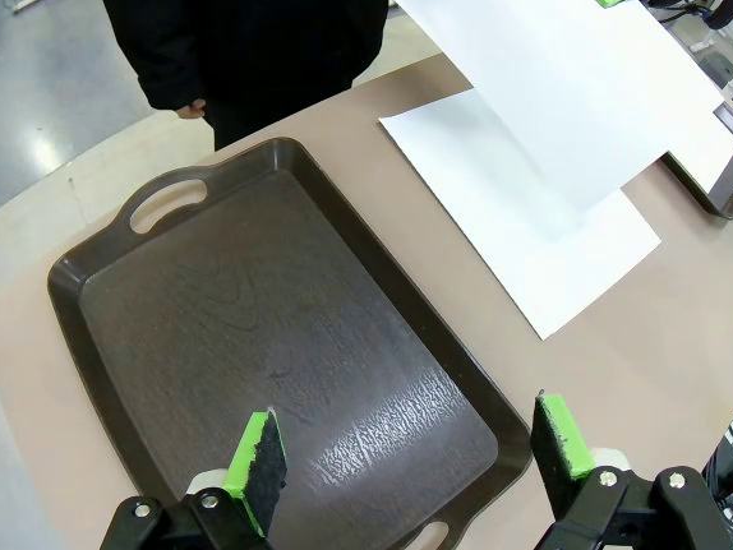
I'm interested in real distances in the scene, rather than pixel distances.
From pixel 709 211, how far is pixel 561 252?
276mm

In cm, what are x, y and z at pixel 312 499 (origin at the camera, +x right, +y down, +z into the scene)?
(-4.5, 18.0, 34.1)

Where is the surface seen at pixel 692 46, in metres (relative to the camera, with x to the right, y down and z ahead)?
(1.866, -1.316, 1.947)

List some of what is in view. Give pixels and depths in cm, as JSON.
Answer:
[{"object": "flat sheet", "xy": [548, 232], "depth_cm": 46.9}, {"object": "lifted sheet", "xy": [548, 73], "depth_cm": 37.7}]

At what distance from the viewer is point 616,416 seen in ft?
1.297

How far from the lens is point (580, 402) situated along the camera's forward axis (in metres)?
0.398

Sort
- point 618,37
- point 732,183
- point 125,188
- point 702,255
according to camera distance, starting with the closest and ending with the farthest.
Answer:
point 618,37 < point 702,255 < point 732,183 < point 125,188

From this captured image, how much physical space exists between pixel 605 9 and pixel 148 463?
1.846 ft

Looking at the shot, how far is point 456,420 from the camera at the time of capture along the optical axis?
378 millimetres

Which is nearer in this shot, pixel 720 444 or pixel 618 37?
pixel 618 37

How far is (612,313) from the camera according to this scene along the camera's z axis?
440 millimetres

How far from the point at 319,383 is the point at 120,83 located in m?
1.857

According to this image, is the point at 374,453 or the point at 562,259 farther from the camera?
the point at 562,259

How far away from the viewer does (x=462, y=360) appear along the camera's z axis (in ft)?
1.254

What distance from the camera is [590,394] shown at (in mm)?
402

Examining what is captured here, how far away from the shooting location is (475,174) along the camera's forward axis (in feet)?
1.602

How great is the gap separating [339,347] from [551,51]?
33.2 cm

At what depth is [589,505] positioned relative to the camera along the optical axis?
0.081 m
